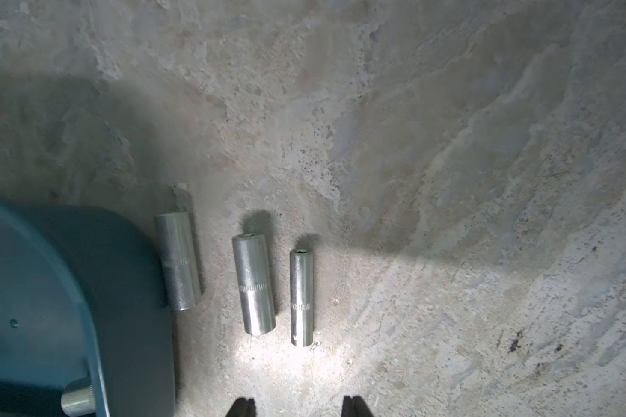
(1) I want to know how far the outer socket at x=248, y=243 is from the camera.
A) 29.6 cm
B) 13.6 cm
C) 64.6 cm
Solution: B
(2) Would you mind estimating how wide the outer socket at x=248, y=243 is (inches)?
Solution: 0.6 in
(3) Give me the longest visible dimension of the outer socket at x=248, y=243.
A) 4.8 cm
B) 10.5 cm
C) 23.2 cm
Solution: A
